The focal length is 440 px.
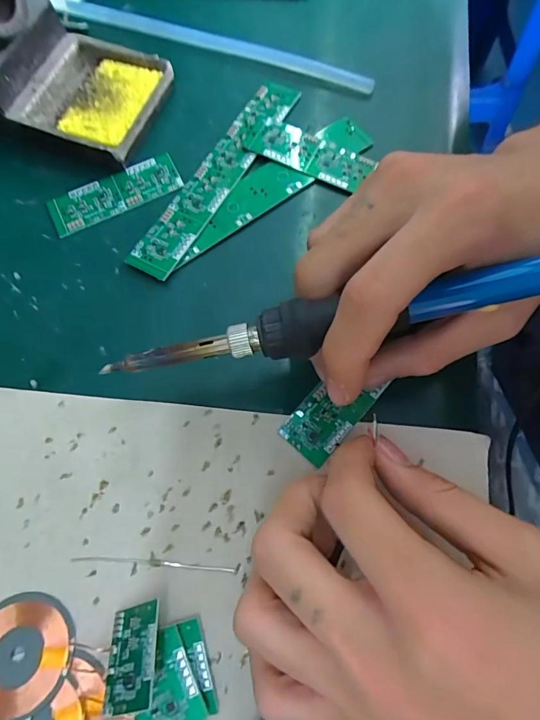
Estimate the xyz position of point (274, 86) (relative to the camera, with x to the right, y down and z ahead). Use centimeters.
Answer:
(0.3, -16.3, 26.2)

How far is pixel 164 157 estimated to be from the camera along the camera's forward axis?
24.7 centimetres

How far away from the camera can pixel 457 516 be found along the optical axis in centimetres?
15.3

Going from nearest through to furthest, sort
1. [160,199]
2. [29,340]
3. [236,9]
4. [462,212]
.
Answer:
[462,212] → [29,340] → [160,199] → [236,9]

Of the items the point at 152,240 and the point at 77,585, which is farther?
the point at 152,240

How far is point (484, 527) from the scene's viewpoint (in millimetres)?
148

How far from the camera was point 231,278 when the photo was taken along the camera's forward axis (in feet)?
0.745

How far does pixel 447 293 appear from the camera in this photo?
158 millimetres

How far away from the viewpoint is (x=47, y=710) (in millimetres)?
164

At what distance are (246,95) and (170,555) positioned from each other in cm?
25.7

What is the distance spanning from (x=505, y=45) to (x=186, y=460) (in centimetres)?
163.3

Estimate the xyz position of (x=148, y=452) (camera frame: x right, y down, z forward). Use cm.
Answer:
(-5.5, 4.2, 19.8)

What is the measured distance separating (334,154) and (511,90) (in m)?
1.056

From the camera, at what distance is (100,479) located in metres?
0.195

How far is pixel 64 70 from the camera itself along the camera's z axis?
0.836ft

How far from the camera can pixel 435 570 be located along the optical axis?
0.395 feet

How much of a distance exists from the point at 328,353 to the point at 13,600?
0.535 ft

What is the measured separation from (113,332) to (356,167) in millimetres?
158

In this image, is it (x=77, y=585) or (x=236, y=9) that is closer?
(x=77, y=585)

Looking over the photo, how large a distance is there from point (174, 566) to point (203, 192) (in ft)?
0.612

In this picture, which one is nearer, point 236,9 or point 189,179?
point 189,179

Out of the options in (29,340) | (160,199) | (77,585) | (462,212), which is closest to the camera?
(462,212)

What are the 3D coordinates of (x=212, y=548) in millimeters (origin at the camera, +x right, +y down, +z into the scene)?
(-24, 80, 187)
